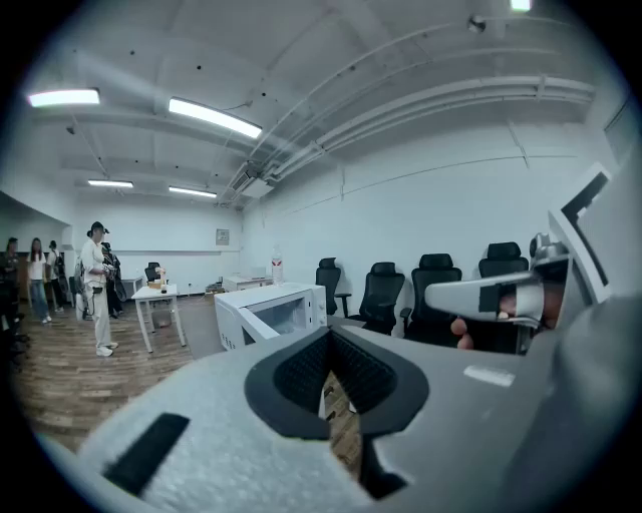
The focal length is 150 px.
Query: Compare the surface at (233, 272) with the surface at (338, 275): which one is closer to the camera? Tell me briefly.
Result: The nearer one is the surface at (338, 275).
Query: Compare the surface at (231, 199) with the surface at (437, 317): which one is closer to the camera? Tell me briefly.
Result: The nearer one is the surface at (437, 317).
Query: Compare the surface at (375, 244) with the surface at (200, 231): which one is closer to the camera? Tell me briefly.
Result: The nearer one is the surface at (375, 244).
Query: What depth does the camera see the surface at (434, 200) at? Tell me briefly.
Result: Its depth is about 1.52m.
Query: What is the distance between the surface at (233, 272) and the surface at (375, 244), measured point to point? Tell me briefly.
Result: Best guess: 5.06m.
